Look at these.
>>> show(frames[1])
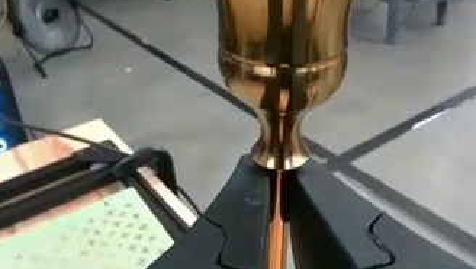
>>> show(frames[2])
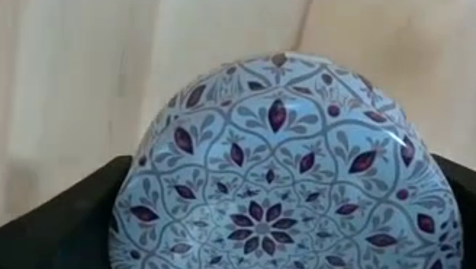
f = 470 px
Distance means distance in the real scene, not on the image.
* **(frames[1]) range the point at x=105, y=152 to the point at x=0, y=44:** 3.3 m
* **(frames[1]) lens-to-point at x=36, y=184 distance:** 0.6 m
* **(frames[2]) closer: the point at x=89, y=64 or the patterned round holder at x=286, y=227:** The patterned round holder at x=286, y=227
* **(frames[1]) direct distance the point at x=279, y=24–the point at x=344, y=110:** 2.5 m
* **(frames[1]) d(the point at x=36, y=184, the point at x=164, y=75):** 2.4 m
